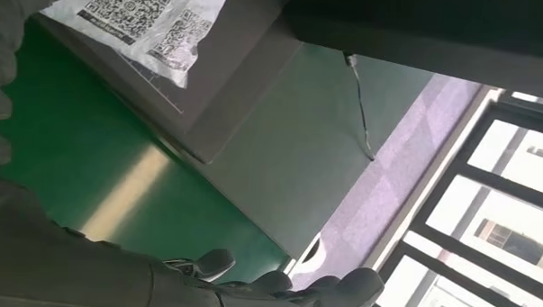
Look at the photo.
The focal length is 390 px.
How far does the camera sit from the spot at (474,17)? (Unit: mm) Approximately 259 mm.
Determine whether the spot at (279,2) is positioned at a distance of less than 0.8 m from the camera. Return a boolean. true
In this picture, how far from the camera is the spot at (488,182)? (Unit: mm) Looks like 2349 mm.
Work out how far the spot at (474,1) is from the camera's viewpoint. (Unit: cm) Roughly 26.5 cm from the viewpoint.
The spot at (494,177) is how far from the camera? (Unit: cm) Looks like 235.7 cm.
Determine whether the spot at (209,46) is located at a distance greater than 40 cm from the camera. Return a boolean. false
